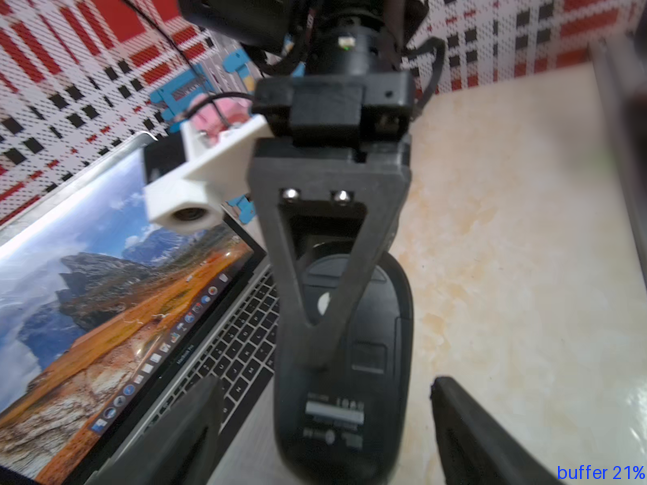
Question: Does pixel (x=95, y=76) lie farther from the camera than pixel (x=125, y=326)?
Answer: Yes

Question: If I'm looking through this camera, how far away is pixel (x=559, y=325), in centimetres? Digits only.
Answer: 20.4

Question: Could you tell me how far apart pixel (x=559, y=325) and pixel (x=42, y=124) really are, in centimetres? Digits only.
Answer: 74.6

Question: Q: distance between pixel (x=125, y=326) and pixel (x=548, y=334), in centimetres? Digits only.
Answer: 38.4

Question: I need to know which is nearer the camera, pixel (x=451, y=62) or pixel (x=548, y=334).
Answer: pixel (x=548, y=334)

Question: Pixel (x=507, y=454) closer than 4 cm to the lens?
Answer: No

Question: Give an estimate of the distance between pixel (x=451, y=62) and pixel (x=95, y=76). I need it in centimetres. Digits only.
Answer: 68.8

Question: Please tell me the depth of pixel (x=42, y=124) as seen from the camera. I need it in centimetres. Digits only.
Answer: 46.1

